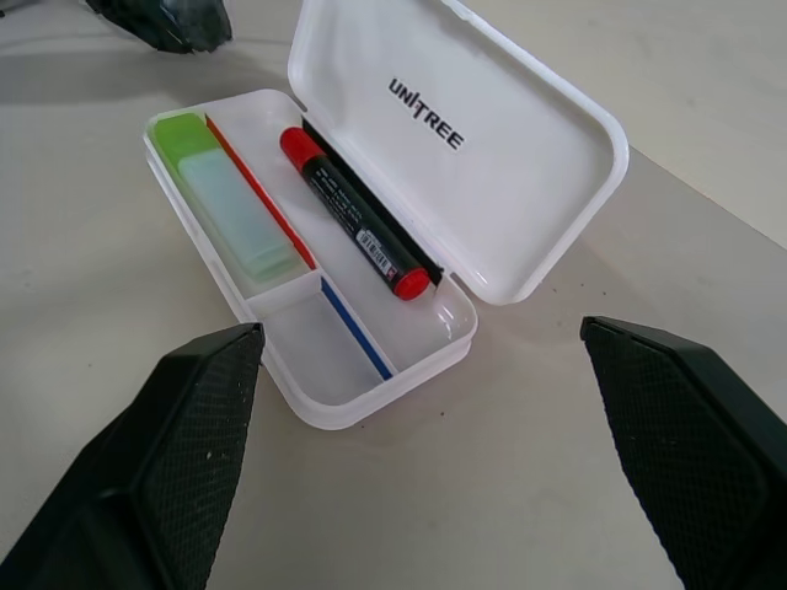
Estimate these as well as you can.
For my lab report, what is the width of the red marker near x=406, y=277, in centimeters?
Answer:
1.6 centimeters
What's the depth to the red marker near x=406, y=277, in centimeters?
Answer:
22.1 centimeters
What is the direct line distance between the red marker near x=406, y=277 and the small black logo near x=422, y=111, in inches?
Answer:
3.3 inches
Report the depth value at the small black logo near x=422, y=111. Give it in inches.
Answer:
9.3 inches
